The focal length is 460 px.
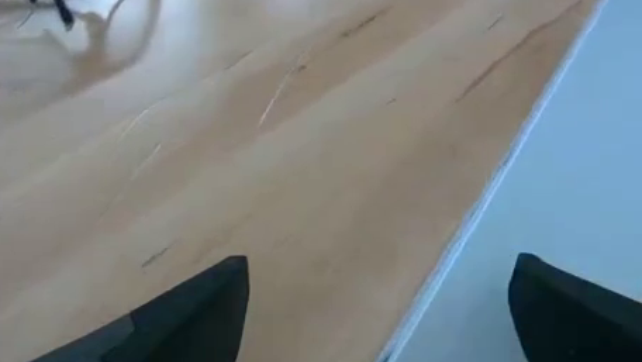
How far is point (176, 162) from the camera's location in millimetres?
182

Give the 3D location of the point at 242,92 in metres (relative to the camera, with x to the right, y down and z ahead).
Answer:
(-0.035, -0.039, 0.206)

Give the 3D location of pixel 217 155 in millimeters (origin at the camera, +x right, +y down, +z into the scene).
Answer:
(-42, -10, 186)

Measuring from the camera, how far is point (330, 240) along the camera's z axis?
0.169 meters

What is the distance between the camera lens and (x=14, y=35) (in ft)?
0.704

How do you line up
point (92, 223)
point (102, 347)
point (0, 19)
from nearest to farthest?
1. point (102, 347)
2. point (92, 223)
3. point (0, 19)

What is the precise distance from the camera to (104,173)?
0.177 m

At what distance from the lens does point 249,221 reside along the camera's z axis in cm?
17.0

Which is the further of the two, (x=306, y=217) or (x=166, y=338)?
(x=306, y=217)

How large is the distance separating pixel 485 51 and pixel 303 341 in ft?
0.574

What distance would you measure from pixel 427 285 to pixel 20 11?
0.226m

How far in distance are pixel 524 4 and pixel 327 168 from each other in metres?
0.169

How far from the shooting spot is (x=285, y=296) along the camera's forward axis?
0.156 metres

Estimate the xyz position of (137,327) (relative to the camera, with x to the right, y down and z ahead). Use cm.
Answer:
(-2.8, 2.2, 6.9)

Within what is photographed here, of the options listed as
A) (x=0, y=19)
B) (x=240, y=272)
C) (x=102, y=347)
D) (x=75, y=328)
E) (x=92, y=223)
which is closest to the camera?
(x=102, y=347)

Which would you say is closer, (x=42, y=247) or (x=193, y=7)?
(x=42, y=247)

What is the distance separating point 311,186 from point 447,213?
5.5 cm

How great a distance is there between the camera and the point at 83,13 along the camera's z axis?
22.7cm

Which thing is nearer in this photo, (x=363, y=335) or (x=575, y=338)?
(x=575, y=338)

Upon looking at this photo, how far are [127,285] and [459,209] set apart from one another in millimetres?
126

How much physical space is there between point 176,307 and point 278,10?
0.648ft

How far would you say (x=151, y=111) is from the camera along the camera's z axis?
19.6 centimetres

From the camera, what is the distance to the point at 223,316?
0.289 ft
